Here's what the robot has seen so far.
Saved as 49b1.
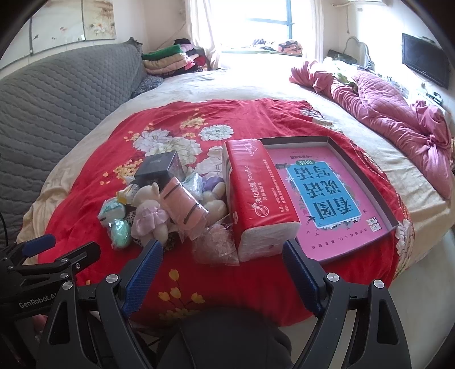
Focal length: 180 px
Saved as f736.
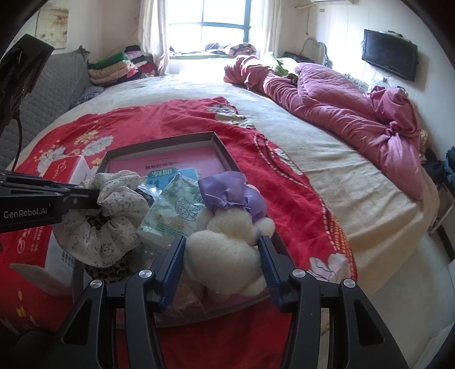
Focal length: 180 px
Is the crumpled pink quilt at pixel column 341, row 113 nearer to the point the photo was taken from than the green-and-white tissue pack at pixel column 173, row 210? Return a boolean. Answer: False
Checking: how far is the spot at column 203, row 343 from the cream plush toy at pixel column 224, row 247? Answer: Looks like 11.1 cm.
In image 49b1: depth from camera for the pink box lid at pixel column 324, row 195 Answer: Roughly 30.5 cm.
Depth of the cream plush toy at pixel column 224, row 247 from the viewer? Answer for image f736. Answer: Its depth is about 10.6 cm.
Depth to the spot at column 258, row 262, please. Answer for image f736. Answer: 10.6 cm or so.
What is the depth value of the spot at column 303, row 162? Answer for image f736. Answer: Maybe 33.7 cm.
